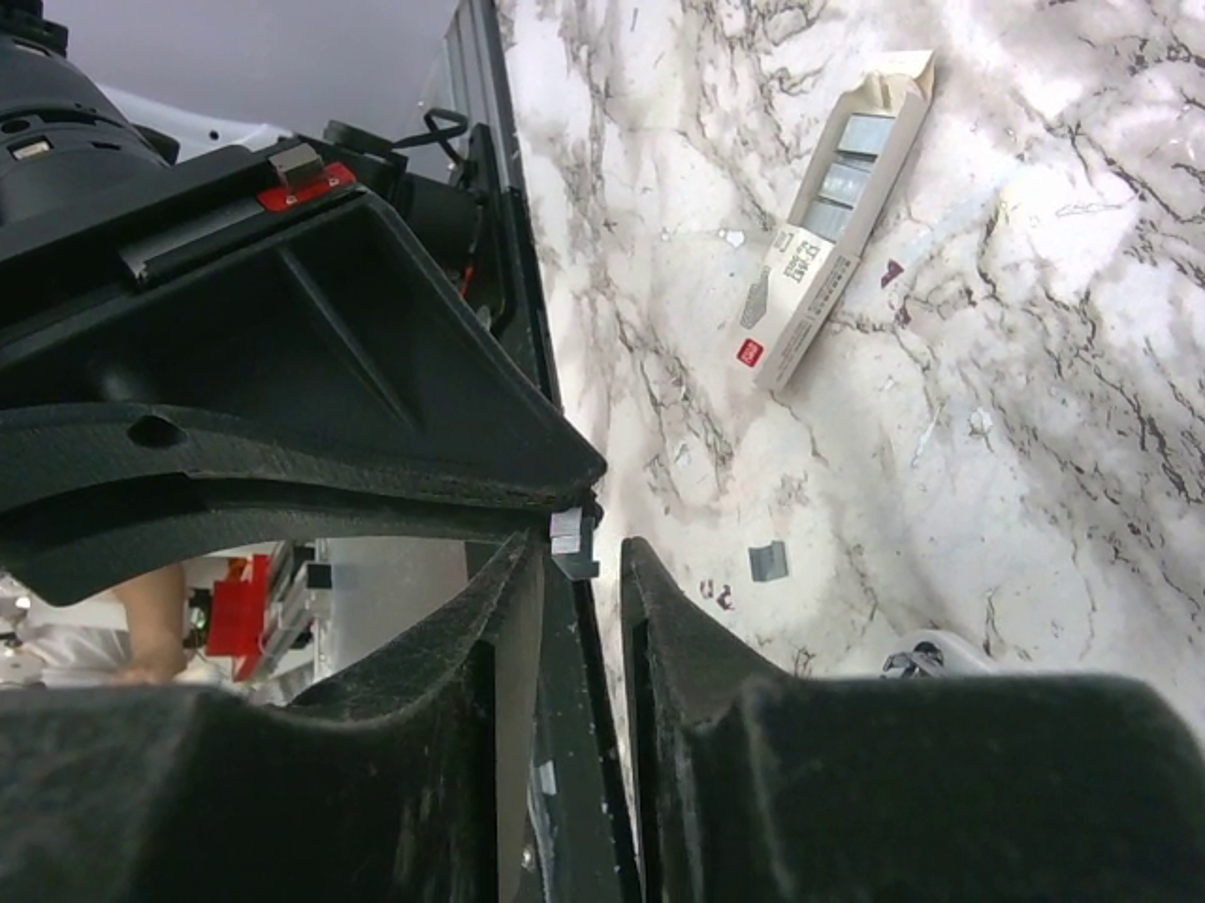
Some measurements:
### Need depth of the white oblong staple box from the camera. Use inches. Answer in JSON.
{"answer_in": 9.8}

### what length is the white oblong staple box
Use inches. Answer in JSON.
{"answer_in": 4.7}

